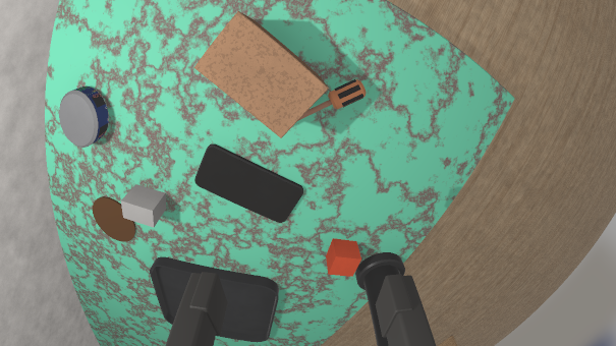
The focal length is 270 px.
Operator: Let me know the depth of the block at (342, 257). Round it.
Robot: 38 cm
Operator: Give me the range from the camera to the surface at (466, 57). Round it.
Robot: 28 cm
Operator: Determine whether the surface at (487, 8) is positioned farther from the camera than the tray at (241, 298). (Y/N)
Robot: Y
Operator: Is the phone at (247, 183) at less than 70 cm from the camera? (Y/N)
Robot: Y
